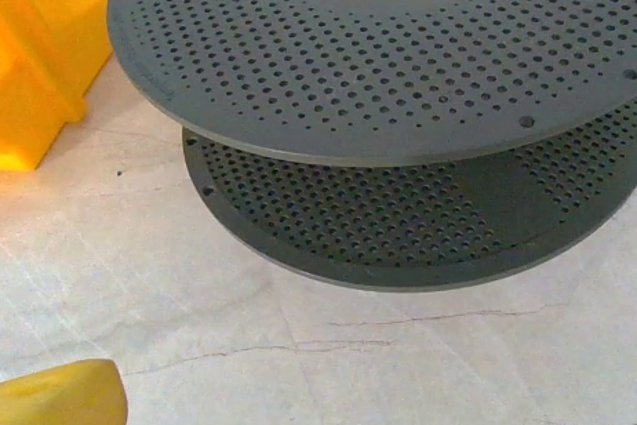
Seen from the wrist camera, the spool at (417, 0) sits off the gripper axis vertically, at five centimetres up.
